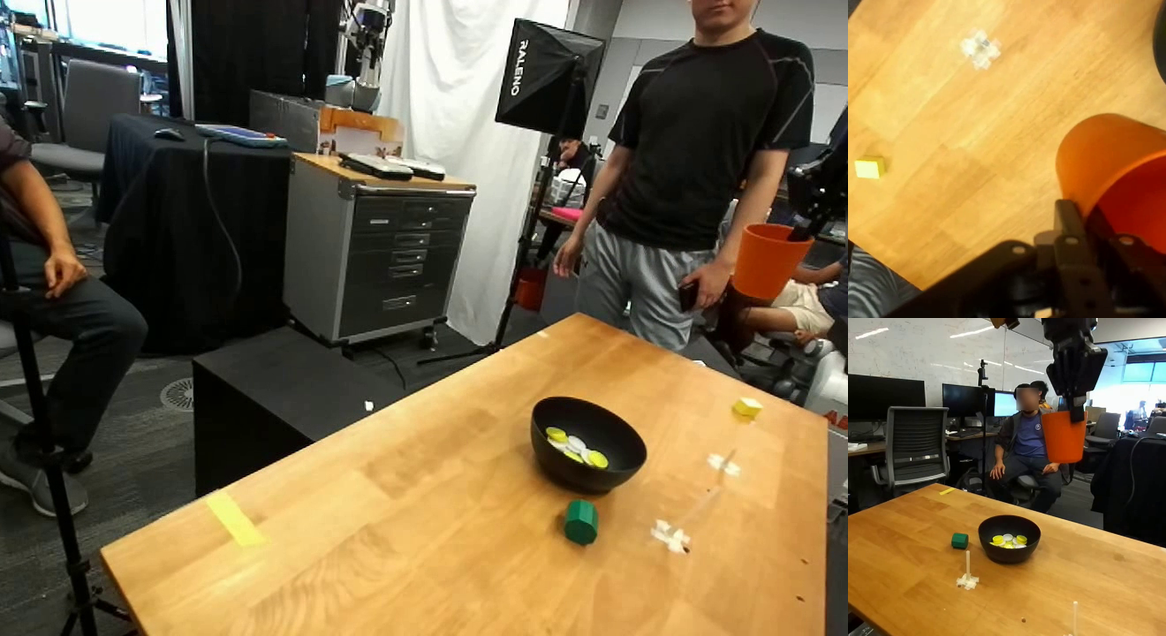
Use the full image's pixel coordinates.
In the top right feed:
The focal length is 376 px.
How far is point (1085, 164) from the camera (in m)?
0.177
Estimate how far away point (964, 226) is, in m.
0.656
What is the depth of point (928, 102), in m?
0.544
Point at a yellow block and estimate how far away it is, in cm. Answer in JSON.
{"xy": [870, 167], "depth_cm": 57.2}
